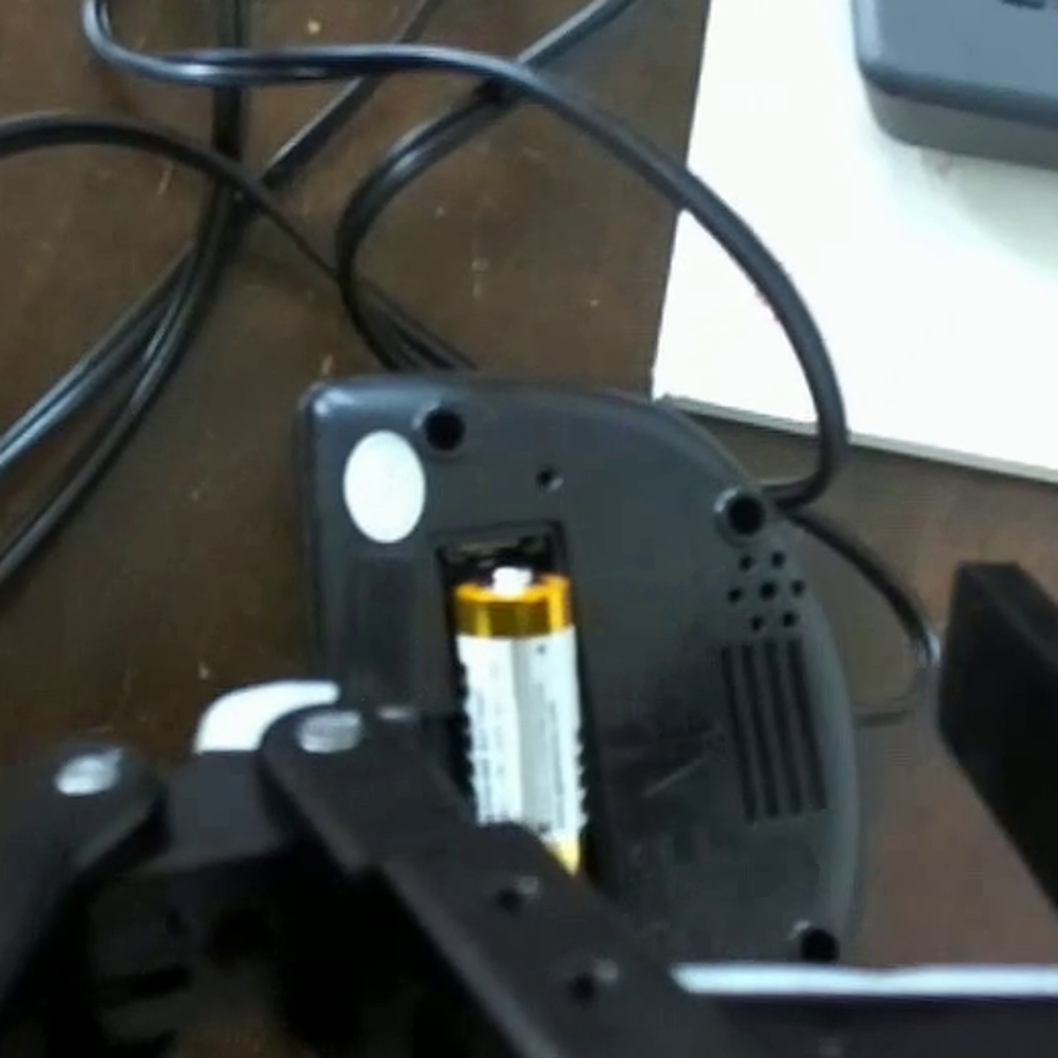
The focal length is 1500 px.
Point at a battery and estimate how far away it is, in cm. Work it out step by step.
Location: (507, 605)
Opposite edges: (466, 725), (580, 715)
Size in the image = sqrt((580 - 466)**2 + (725 - 715)**2) = 114 px
Actual size ~ 1.4 cm
Distance from the camera = focal length * actual size / size in the image = 1500 * 1.4 / 114 = 18.4 cm
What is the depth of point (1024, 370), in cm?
23.1
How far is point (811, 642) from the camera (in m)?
0.190
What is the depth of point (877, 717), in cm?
22.6
